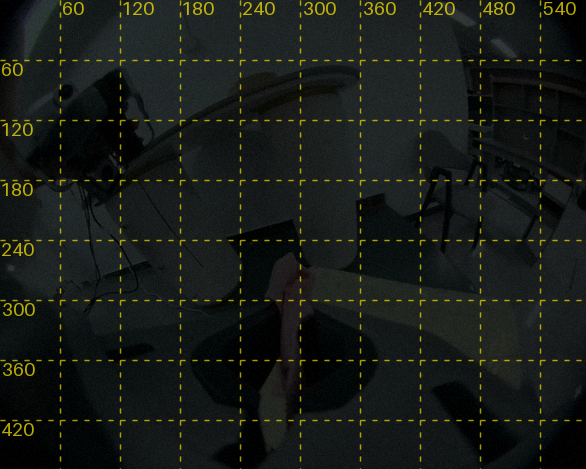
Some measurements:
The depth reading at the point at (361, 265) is 0.72 meters.
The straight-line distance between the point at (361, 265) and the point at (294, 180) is 0.54 meters.
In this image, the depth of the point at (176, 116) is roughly 0.58 meters.
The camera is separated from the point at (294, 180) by 0.47 meters.
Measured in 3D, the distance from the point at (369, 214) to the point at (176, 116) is 1.41 meters.
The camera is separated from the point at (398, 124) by 0.72 meters.
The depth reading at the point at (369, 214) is 1.00 meters.
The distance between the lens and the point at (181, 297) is 0.83 meters.
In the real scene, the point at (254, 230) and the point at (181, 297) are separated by 0.70 meters, point to point.
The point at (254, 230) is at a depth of 1.09 meters.
